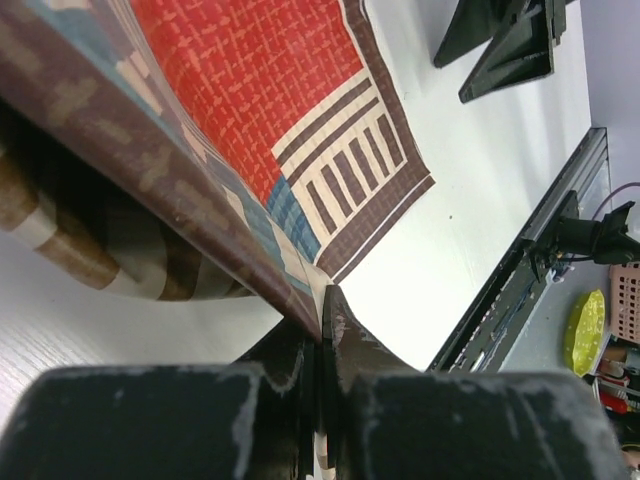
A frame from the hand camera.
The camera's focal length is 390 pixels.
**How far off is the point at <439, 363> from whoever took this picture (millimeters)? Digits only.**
523

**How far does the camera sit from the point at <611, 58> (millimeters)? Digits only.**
757

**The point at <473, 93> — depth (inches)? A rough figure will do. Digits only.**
15

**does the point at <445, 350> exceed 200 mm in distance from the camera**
yep

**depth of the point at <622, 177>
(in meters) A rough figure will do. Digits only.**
0.89

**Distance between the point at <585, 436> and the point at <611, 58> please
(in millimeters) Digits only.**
977

